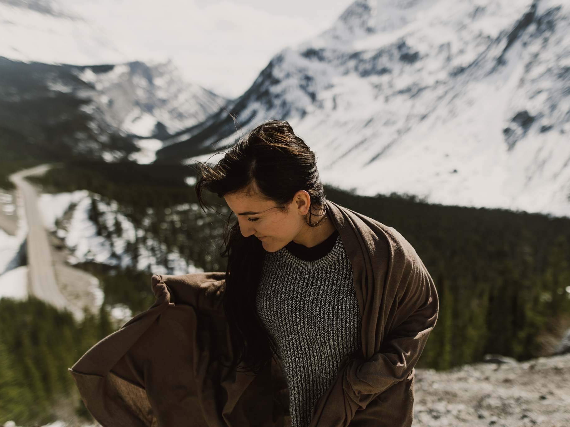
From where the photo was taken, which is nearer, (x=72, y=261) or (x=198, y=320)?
(x=198, y=320)

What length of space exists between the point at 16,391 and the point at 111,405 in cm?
1555

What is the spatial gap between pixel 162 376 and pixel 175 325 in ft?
1.13

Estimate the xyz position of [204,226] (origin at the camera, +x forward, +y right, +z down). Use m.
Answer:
(73.07, -15.12, 2.54)

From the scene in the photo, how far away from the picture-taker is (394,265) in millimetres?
2003

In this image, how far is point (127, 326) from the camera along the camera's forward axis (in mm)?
2395

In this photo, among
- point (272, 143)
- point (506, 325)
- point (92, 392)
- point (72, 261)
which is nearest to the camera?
point (272, 143)

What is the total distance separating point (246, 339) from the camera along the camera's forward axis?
2.42 meters

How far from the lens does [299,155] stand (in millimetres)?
2001

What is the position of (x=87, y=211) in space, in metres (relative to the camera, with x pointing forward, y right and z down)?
(78.97, -40.07, -0.45)

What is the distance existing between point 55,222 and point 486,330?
8079 centimetres

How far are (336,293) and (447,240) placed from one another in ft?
248

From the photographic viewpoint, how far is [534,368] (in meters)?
7.31

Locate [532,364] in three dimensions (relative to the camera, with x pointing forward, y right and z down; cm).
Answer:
(764, 503, 307)

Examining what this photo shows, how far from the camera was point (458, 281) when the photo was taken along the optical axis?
53.8 m

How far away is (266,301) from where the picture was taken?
2333 millimetres

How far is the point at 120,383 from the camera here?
2.52 meters

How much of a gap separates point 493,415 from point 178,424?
4.00 meters

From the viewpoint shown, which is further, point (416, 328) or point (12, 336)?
point (12, 336)

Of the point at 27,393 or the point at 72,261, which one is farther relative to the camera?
the point at 72,261

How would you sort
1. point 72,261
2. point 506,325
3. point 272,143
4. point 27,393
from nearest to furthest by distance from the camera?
point 272,143 → point 27,393 → point 506,325 → point 72,261

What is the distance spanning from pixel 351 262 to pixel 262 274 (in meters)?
0.66

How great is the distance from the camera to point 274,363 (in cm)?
273
